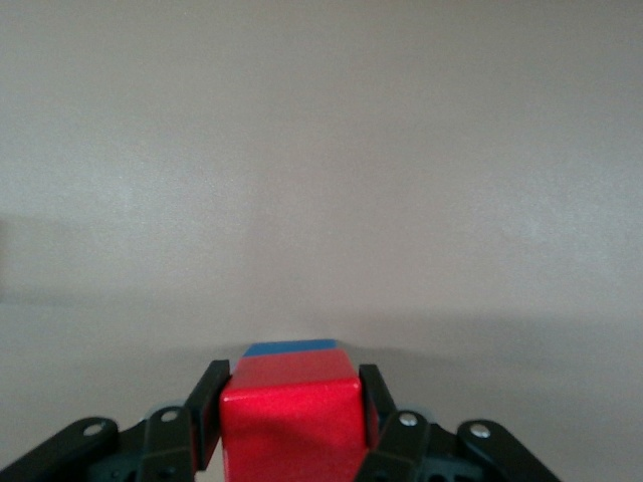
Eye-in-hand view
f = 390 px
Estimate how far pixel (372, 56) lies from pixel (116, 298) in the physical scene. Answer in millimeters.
Approximately 216 millimeters.

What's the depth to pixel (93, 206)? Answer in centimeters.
Approximately 23.7 centimeters.

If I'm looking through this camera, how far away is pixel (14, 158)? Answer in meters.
Approximately 0.239 meters.

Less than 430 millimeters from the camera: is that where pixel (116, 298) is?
Yes.

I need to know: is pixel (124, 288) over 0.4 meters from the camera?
No.

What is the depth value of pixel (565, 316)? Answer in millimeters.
Approximately 230 millimeters.

